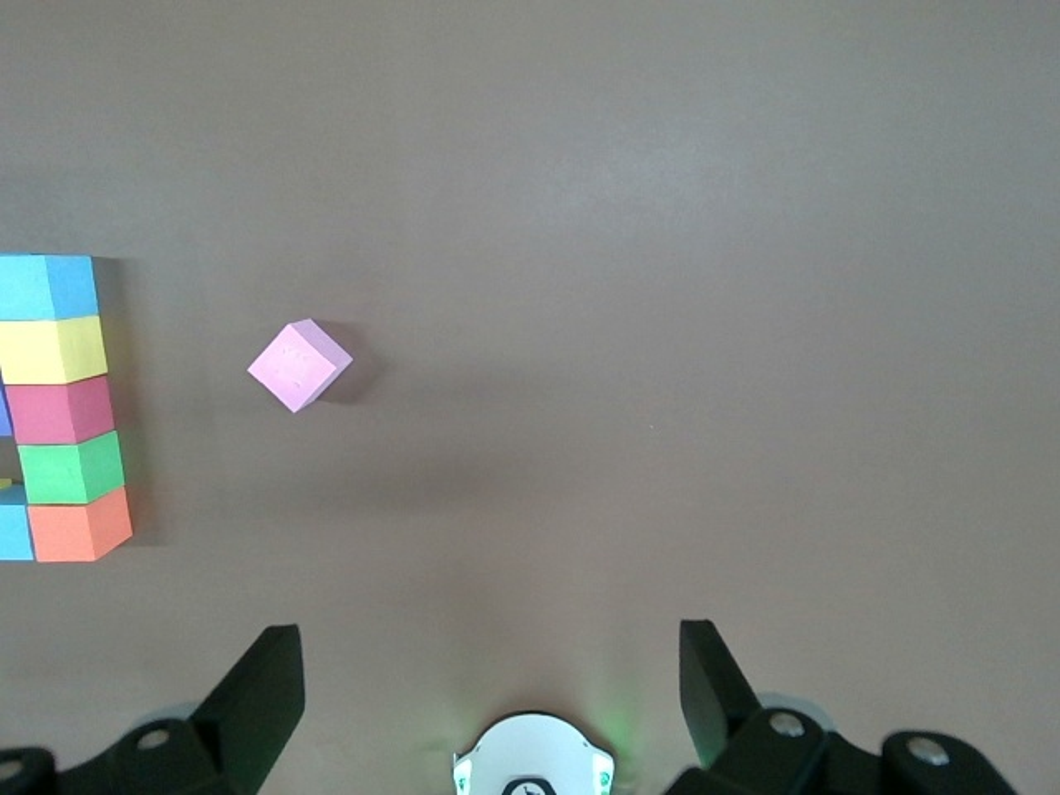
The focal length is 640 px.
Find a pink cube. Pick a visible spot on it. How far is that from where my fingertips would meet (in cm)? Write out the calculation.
Where the fingertips would meet: at (491, 633), depth ~ 16.4 cm
Pink cube: at (303, 360), depth ~ 60.0 cm
Ahead = object depth - fingertip depth = 60.0 - 16.4 = 43.6 cm
Right of the fingertips ~ -20.5 cm
Down from the fingertips ~ -9.7 cm
Distance = sqrt(ahead**2 + right**2 + down**2) = sqrt(43.6**2 + (-20.5)**2 + (-9.7)**2) = 49.1 cm
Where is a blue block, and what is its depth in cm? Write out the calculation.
Pixel: (42, 285)
Opposite edges: (49, 255), (49, 318)
Apparent span = 318 - 255 = 63 px
Real span ~ 5.8 cm
Depth = focal length * real span / apparent span = 640 * 5.8 / 63 = 58.9 cm
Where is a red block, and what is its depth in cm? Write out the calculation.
Pixel: (50, 413)
Opposite edges: (58, 385), (63, 443)
Apparent span = sqrt((63 - 58)**2 + (443 - 385)**2) = 58 px
Real span ~ 5.7 cm
Depth = focal length * real span / apparent span = 640 * 5.7 / 58 = 62.9 cm
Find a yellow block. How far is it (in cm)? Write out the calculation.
Pixel: (42, 351)
Opposite edges: (51, 322), (54, 383)
Apparent span = sqrt((54 - 51)**2 + (383 - 322)**2) = 61 px
Real span ~ 5.8 cm
Depth = focal length * real span / apparent span = 640 * 5.8 / 61 = 60.9 cm
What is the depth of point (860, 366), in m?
0.656
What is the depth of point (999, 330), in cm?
64.5
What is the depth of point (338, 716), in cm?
75.1
